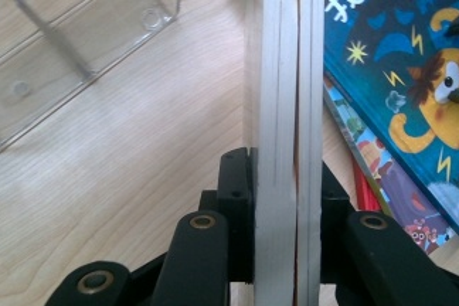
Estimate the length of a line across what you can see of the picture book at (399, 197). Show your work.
Actual size ≈ 13.6 cm
Edges: (335, 119), (438, 245)
Apparent size = √((438 − 335)² + (245 − 119)²) = 163 px
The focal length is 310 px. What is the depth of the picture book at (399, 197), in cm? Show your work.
Distance from the camera = focal length × actual size / apparent size = 310 × 13.6 / 163 = 25.9 cm
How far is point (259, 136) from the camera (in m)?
0.072
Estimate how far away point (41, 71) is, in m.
0.212
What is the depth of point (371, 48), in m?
0.228
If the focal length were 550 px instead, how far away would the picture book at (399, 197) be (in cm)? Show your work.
Distance from the camera = focal length × actual size / apparent size = 550 × 13.6 / 163 = 45.9 cm
